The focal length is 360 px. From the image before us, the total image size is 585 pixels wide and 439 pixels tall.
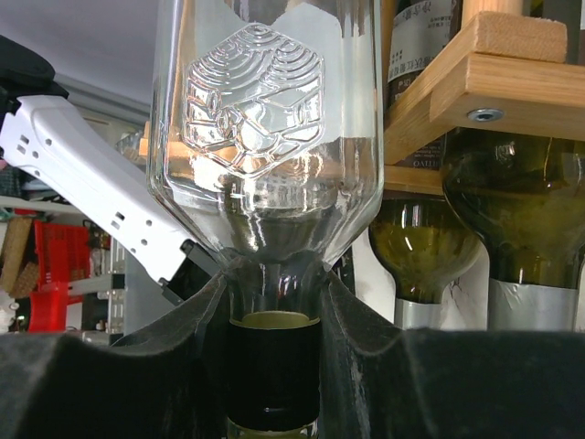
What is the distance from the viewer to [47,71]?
325 millimetres

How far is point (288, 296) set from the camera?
0.10 m

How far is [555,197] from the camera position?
0.388ft

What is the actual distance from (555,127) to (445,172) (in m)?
0.06

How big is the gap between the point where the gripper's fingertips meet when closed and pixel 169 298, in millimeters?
199

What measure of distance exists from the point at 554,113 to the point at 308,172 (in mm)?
57

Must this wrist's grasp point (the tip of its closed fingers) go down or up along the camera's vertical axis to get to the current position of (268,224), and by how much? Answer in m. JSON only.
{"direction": "up", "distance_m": 0.019}

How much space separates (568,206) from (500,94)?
69 millimetres

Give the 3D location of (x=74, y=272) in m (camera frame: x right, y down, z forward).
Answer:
(-1.136, 0.257, 1.826)

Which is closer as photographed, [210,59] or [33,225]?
[210,59]

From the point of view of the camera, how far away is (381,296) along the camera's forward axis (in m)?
0.34

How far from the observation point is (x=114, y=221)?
0.31m

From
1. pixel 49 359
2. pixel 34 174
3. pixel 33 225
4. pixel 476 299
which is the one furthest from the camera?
pixel 33 225

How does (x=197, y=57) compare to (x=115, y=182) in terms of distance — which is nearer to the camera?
(x=197, y=57)

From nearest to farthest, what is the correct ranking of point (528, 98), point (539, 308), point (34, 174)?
1. point (528, 98)
2. point (539, 308)
3. point (34, 174)

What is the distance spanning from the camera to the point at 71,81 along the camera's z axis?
504mm

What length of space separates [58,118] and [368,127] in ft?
1.03

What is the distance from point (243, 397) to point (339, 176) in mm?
67

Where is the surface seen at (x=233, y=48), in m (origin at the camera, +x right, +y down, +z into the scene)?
(-0.016, -0.045, 0.093)

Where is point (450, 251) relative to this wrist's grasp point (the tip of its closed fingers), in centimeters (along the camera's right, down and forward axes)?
(10.1, -0.1, 7.0)

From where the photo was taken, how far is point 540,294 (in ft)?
0.41

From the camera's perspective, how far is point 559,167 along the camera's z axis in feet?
0.38

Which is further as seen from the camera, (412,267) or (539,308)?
(412,267)

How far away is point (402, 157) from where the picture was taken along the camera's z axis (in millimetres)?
155

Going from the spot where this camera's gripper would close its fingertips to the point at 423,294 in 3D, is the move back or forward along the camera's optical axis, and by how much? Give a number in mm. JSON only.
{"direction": "forward", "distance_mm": 78}

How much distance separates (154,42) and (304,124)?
0.44 m

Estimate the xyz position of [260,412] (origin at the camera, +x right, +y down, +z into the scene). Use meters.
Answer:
(-0.010, 0.052, 0.098)
